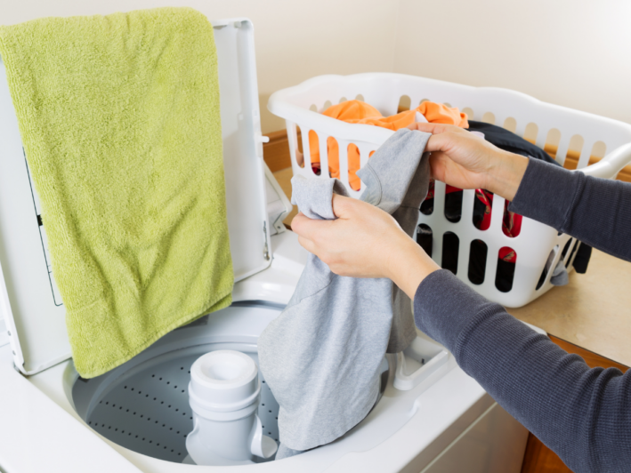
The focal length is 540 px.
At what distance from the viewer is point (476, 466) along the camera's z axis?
29.8 inches

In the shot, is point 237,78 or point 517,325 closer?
point 517,325

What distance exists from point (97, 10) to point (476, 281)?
0.92 metres

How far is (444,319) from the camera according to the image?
0.51m

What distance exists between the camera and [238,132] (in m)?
0.84

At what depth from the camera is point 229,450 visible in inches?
30.1

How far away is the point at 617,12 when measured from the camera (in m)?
1.33

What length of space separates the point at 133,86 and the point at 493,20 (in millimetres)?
1262

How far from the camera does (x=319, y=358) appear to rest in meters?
0.65

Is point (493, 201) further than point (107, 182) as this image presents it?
Yes

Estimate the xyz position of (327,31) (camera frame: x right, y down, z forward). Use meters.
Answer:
(0.03, -0.60, 1.58)

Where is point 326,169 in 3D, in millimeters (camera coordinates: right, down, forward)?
(21, -131, 1042)

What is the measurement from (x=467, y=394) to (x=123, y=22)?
628 mm

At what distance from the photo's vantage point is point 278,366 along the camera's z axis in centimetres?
66

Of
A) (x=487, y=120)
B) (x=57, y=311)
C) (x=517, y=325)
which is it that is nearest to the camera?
(x=517, y=325)

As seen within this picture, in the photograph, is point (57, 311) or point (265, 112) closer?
point (57, 311)

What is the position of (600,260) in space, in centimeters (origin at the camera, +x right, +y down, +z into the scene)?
(62, 5, 117)

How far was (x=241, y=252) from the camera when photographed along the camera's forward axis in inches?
35.9

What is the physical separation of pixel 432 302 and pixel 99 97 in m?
0.45

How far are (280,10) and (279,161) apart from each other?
404 mm

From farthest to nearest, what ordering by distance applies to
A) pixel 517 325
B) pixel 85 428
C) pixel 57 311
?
pixel 57 311 > pixel 85 428 > pixel 517 325

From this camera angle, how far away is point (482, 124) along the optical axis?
1132 millimetres

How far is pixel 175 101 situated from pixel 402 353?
1.52 feet
